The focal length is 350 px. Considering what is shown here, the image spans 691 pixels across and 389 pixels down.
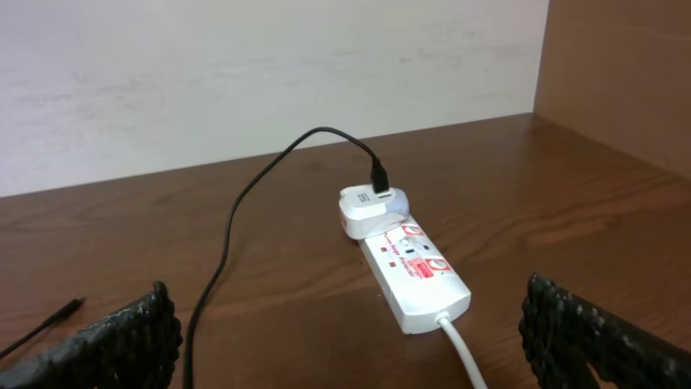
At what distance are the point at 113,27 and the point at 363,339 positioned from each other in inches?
20.41

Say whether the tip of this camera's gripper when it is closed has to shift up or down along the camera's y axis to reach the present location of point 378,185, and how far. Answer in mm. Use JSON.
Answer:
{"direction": "up", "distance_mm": 42}

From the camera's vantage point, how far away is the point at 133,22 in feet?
1.578

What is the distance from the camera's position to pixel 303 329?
29.3cm

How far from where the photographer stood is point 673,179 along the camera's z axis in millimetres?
454

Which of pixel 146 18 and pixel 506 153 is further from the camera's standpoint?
pixel 506 153

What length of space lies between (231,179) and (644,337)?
537 mm

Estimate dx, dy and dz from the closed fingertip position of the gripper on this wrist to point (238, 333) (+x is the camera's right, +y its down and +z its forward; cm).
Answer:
(-8.8, 8.4, 19.9)

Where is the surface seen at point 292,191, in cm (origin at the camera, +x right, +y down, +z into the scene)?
(-7.1, -0.1, 49.7)

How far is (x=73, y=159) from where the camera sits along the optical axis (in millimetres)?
545

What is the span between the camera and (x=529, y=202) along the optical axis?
43.2 cm

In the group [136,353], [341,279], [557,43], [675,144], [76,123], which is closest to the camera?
[136,353]

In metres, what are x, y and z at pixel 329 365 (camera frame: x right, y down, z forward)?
(-0.009, 0.130, 0.262)

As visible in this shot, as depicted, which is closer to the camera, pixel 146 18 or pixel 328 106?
pixel 146 18

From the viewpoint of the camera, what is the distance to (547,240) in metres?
0.366

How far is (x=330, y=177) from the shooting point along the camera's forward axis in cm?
52.4

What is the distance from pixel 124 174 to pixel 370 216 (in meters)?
0.454

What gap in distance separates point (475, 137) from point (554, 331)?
583 mm

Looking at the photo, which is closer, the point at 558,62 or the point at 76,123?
the point at 76,123

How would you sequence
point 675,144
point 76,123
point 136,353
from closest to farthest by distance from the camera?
point 136,353 < point 675,144 < point 76,123

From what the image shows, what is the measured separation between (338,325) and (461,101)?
0.525 meters

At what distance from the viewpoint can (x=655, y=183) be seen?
449 mm

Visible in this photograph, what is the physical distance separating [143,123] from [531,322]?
59.9cm

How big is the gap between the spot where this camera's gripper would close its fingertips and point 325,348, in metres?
0.201

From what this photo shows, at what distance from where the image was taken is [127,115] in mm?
534

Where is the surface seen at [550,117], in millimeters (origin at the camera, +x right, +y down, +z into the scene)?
(402, -146, 673)

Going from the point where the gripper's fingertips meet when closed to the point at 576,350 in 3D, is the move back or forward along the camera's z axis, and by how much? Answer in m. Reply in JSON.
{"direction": "back", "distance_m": 0.025}
